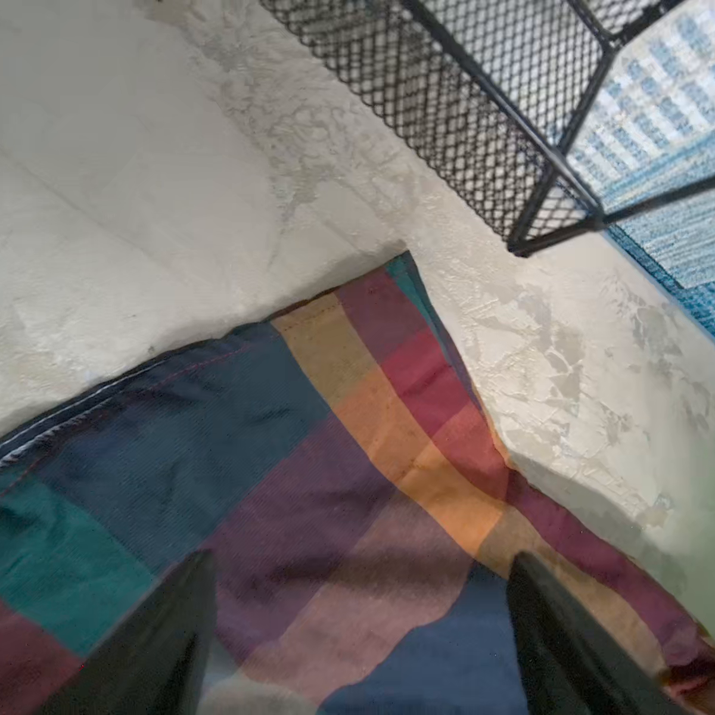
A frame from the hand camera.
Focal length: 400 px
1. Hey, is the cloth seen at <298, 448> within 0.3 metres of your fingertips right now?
yes
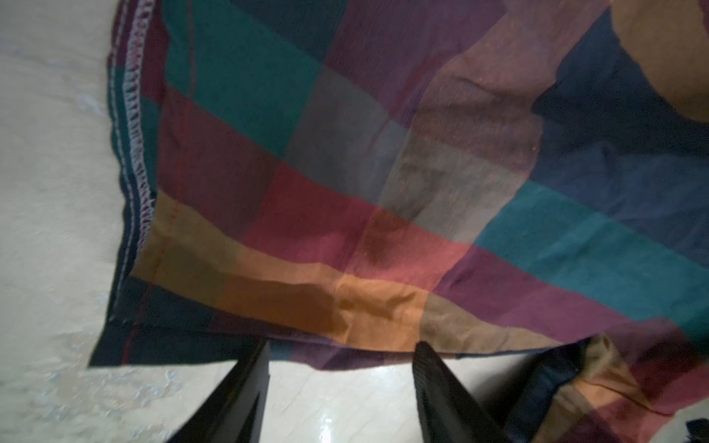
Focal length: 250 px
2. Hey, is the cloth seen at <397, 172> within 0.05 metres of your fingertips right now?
no
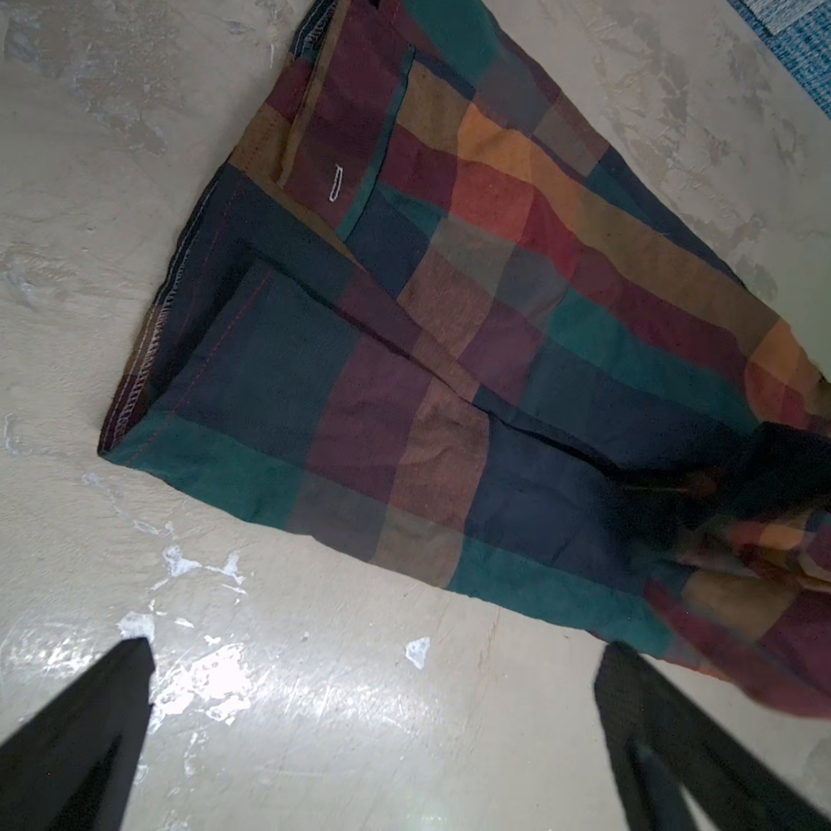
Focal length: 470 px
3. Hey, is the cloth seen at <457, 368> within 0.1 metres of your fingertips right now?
no
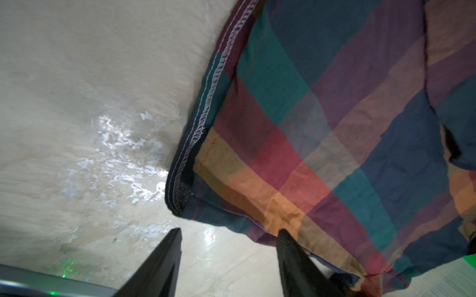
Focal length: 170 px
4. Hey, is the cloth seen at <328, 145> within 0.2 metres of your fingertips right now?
yes
